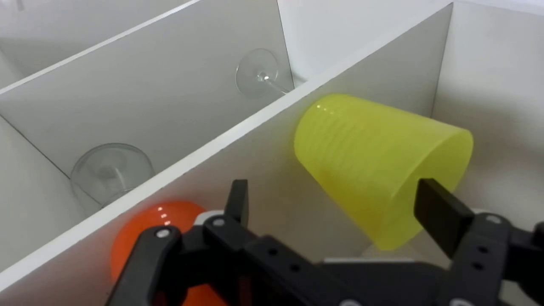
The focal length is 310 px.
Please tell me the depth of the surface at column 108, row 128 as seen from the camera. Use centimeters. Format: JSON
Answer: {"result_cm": 38.2}
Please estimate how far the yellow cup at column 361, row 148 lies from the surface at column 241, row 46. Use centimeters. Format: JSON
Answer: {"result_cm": 31.6}
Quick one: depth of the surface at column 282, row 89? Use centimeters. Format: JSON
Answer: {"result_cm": 51.3}
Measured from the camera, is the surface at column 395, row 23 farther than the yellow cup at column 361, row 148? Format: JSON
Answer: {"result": true}
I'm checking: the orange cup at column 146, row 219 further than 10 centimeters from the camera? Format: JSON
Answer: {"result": true}
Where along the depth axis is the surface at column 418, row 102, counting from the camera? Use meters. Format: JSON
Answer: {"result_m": 0.287}
